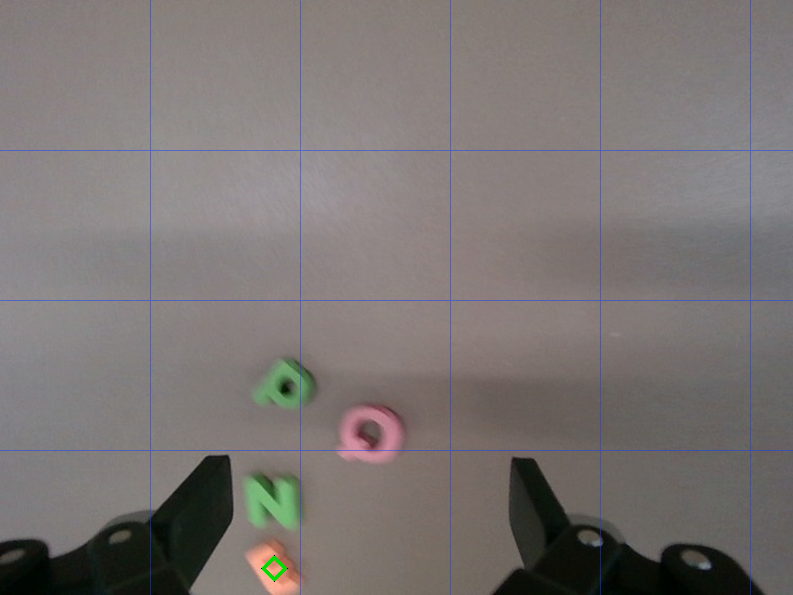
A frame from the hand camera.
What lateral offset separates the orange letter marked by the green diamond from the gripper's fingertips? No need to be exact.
Taken left-right from the claw, the orange letter marked by the green diamond is located 68 millimetres to the left.

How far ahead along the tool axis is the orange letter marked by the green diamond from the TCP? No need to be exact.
Depth-wise, along the approach, the orange letter marked by the green diamond lies in front of the fingers by 122 millimetres.

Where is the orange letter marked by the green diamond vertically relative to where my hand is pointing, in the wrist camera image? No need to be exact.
Relative to where the jaws point in the wrist view, the orange letter marked by the green diamond is 114 millimetres down.

